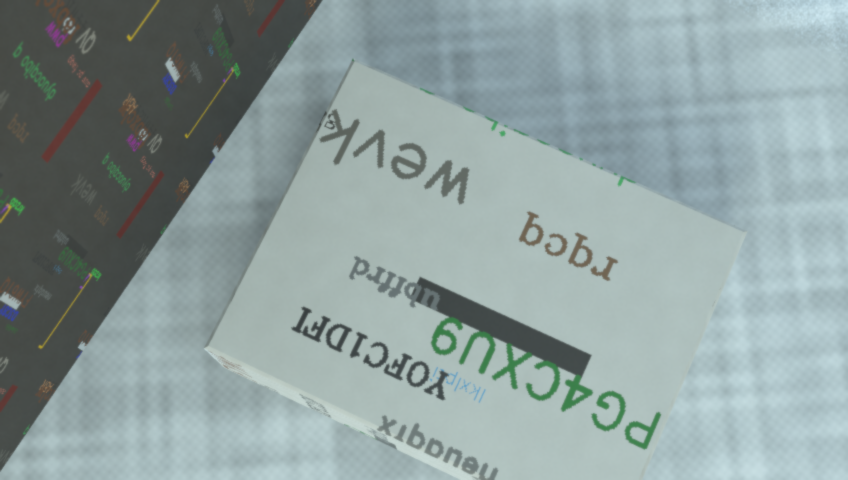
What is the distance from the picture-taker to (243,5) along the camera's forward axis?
0.274m

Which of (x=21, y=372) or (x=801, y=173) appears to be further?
(x=801, y=173)

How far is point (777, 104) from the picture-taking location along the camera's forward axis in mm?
313

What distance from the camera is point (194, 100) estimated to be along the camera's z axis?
278mm

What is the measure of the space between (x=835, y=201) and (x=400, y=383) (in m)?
0.114

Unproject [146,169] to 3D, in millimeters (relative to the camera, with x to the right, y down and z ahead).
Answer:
(-58, -15, 274)

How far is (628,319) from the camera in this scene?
272mm

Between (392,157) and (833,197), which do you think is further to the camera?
(833,197)

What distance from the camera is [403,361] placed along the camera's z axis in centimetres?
27.0

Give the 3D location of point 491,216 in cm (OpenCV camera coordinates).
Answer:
(1.4, -0.5, 27.7)

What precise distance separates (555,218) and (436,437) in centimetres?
5.2

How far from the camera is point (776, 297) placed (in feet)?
0.988

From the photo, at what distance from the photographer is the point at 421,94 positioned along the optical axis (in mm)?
284

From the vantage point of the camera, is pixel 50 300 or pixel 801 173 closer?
pixel 50 300

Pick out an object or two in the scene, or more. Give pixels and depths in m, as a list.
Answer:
- box (474, 292): 0.273 m

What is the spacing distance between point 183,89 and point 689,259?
110 mm

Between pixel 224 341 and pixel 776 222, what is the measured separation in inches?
5.12

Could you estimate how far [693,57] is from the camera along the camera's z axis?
0.316 m
